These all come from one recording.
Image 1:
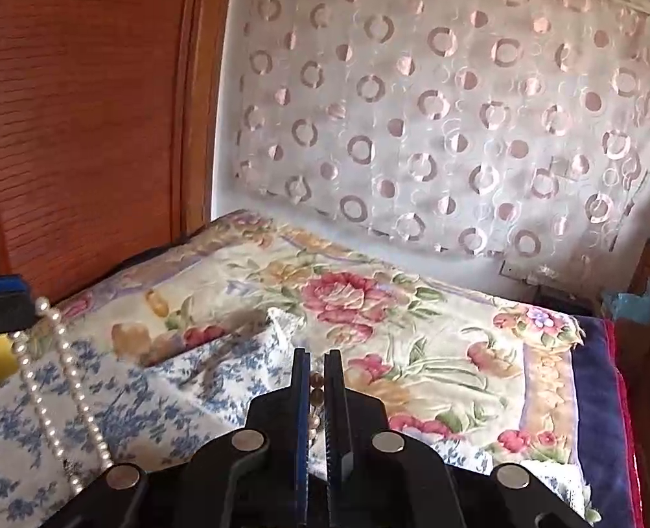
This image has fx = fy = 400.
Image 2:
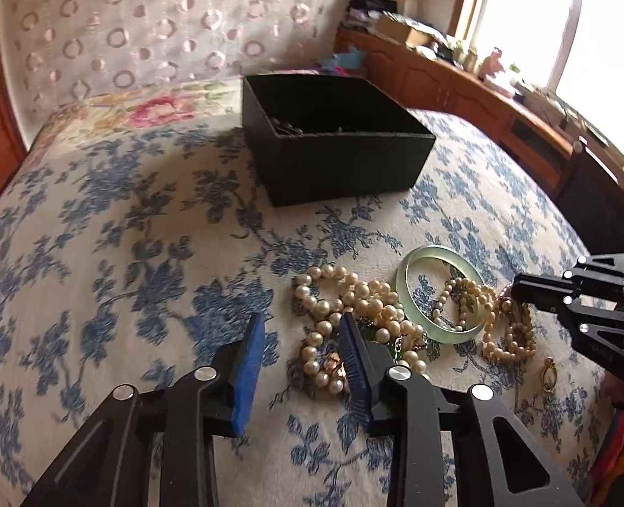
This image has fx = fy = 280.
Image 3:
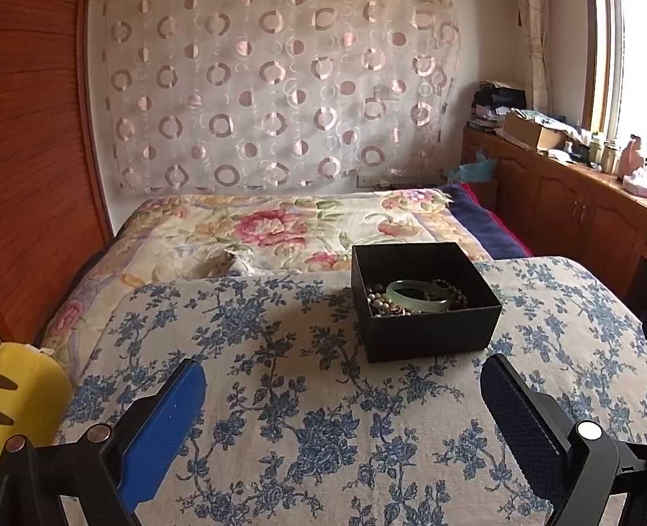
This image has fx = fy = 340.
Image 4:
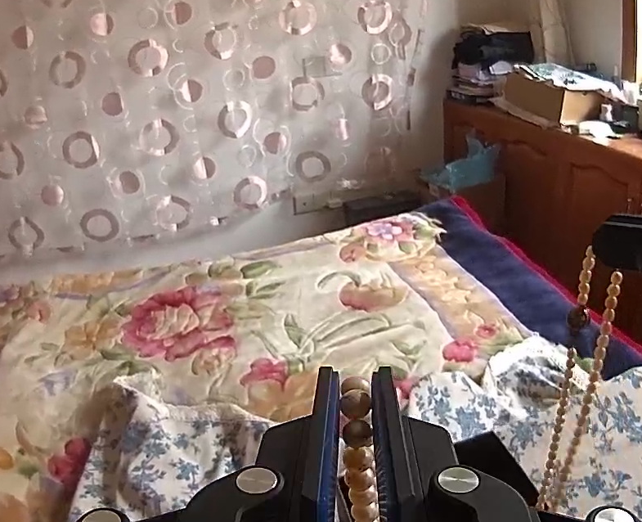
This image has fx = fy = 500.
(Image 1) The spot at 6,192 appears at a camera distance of 2 ft.
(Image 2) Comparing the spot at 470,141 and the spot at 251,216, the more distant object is the spot at 470,141.
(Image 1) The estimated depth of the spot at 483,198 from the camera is 6 ft.
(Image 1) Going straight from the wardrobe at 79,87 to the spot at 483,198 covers 6 ft.
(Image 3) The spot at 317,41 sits 6 ft from the camera.
